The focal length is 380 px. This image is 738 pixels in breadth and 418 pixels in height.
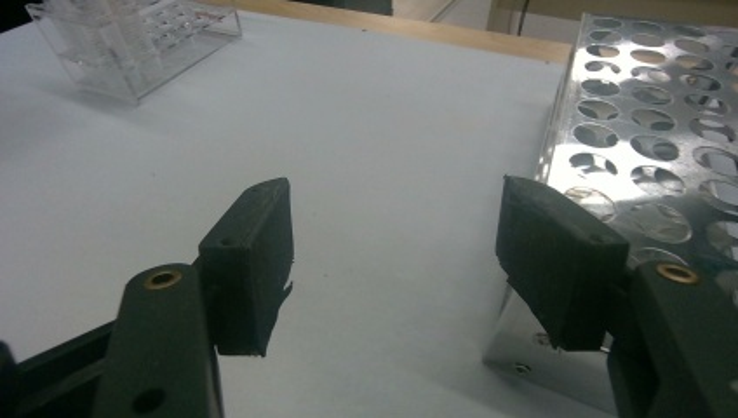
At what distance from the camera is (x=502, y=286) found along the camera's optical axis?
202 millimetres

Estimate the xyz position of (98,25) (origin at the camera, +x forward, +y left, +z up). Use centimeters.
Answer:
(28.7, 20.7, 14.0)

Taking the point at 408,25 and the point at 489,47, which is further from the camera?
the point at 408,25

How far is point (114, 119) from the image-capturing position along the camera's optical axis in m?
0.323

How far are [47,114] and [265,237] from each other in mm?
371

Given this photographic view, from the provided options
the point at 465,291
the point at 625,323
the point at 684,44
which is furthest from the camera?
the point at 684,44

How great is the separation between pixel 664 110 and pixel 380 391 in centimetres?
19.0

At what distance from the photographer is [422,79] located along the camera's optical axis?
1.161 feet

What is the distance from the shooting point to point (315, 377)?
0.567 ft

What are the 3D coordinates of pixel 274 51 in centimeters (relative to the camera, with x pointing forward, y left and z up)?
(40.2, 10.1, 16.8)

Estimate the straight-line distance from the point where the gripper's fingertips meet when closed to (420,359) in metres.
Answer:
0.092

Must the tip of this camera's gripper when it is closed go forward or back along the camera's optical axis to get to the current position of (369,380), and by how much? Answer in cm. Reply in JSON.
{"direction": "forward", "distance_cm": 5.9}

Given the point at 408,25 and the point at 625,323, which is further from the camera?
the point at 408,25

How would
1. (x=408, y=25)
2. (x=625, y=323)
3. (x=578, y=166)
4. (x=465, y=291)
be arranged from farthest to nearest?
1. (x=408, y=25)
2. (x=465, y=291)
3. (x=578, y=166)
4. (x=625, y=323)

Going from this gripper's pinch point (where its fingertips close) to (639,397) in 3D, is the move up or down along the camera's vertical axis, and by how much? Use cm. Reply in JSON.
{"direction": "down", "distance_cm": 2.5}

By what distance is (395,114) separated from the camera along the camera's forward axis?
31.7cm

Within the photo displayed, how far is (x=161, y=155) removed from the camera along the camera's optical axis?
0.941ft

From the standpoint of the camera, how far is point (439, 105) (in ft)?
1.064

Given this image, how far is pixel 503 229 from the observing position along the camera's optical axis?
0.100 m

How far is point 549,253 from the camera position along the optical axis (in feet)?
0.268

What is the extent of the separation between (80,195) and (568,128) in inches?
11.97

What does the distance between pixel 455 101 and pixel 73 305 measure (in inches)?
11.85

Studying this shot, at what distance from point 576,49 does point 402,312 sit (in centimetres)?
19.2

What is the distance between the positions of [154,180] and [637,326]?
287mm

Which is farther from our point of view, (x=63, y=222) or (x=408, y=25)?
(x=408, y=25)

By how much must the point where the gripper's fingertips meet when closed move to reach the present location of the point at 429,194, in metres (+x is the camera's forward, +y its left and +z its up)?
(0.139, -0.031, 0.016)

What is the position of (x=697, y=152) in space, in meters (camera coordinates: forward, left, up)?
(0.161, -0.141, 0.024)
